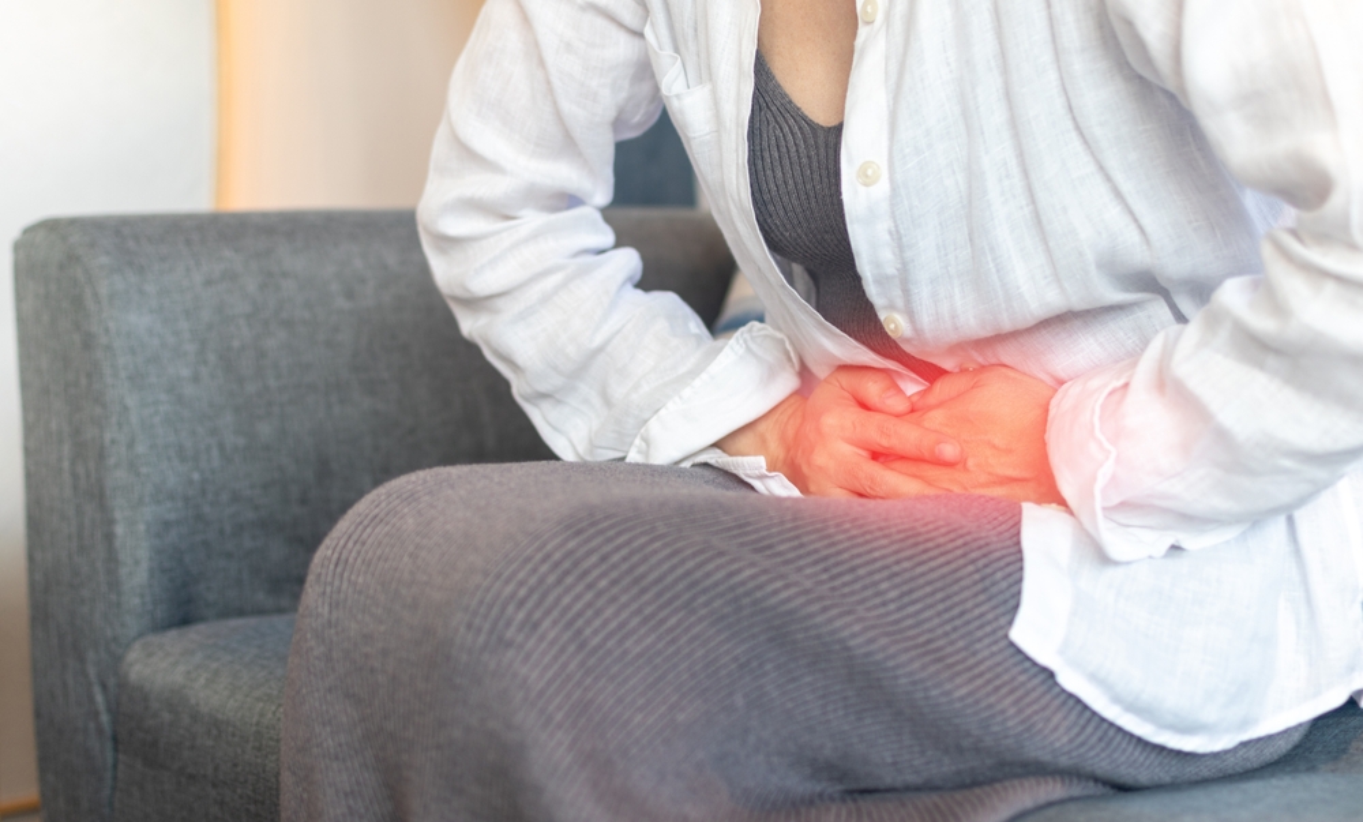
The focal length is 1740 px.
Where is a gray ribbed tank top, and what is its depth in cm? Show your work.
Pixel: (811, 213)
Edge pixels: (757, 57), (926, 379)
Apparent size = √((926 - 757)² + (379 - 57)²) = 364 px
Real size ≈ 23.0 cm
Depth = focal length × real size / apparent size = 1740 × 23.0 / 364 = 109.9 cm
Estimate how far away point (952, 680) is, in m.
0.902
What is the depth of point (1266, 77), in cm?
87.7
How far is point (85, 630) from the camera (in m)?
1.366
